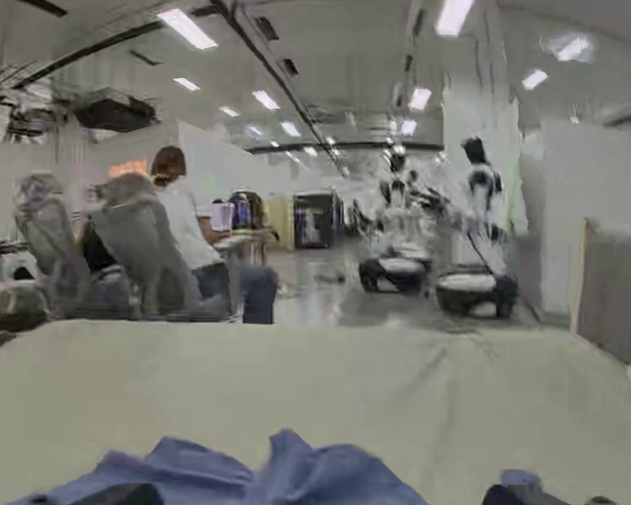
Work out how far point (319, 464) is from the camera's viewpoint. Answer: I'd say 0.40m.
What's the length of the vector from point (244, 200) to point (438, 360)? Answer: Around 1.65m, point to point.
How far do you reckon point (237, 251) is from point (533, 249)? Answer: I'd say 2.69m.
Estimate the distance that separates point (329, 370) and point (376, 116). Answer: I get 7.74m.
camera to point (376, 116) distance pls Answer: It's 7.62m away.
